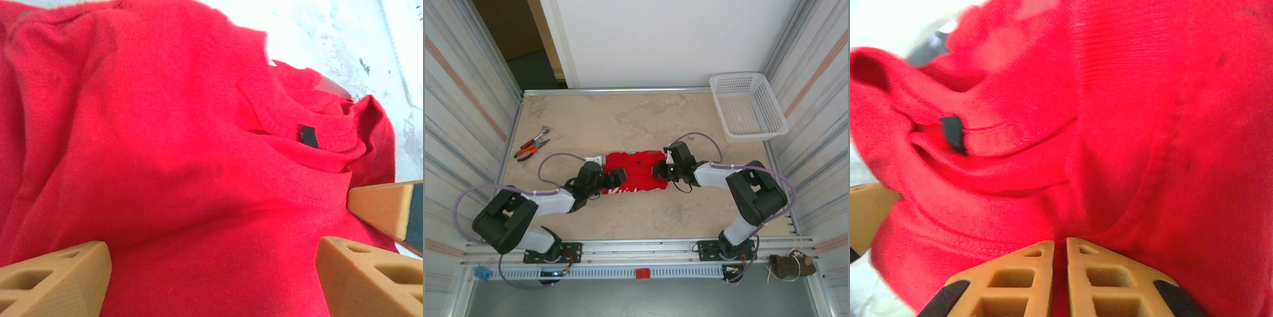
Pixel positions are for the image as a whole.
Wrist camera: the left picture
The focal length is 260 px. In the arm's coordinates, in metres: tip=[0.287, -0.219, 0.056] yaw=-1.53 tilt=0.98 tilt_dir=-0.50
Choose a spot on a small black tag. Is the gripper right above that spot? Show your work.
Small black tag: at (308, 136)
Spot straight below the gripper: (193, 250)
Error right in the image ≈ 0.076 m
Error up in the image ≈ 0.066 m
Image right, in the arm's axes = (cos(yaw), sin(yaw)) = (cos(-1.53), sin(-1.53)) = (0.041, -0.999)
Image up, in the arm's axes = (-sin(yaw), cos(yaw)) = (0.999, 0.041)
Move = error right * image right + error up * image up = 0.076 * (0.041, -0.999) + 0.066 * (0.999, 0.041) = (0.069, -0.073) m
New position = tip + move = (0.287, -0.219) + (0.069, -0.073) = (0.356, -0.292) m
Distance to move = sqrt(0.069^2 + (-0.073)^2) = 0.100 m
Lined up (within 0.02 m)? 0.100 >= 0.02, so no
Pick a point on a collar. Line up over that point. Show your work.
Collar: at (290, 125)
Spot straight below the gripper: (193, 250)
Error right in the image ≈ 0.061 m
Error up in the image ≈ 0.070 m
Image right, in the arm's axes = (cos(yaw), sin(yaw)) = (cos(-1.53), sin(-1.53)) = (0.041, -0.999)
Image up, in the arm's axes = (-sin(yaw), cos(yaw)) = (0.999, 0.041)
Move = error right * image right + error up * image up = 0.061 * (0.041, -0.999) + 0.070 * (0.999, 0.041) = (0.072, -0.058) m
New position = tip + move = (0.287, -0.219) + (0.072, -0.058) = (0.359, -0.277) m
Distance to move = sqrt(0.072^2 + (-0.058)^2) = 0.092 m
Lined up before moving (within 0.02 m)? 0.092 >= 0.02, so no
